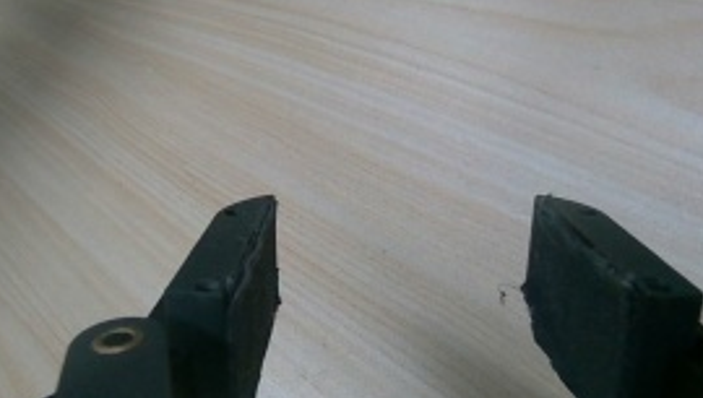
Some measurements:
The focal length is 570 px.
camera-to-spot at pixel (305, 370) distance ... 15.6cm
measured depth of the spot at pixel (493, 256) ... 15.1cm
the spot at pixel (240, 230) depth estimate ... 8.9cm
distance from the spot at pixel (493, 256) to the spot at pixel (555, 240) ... 6.2cm
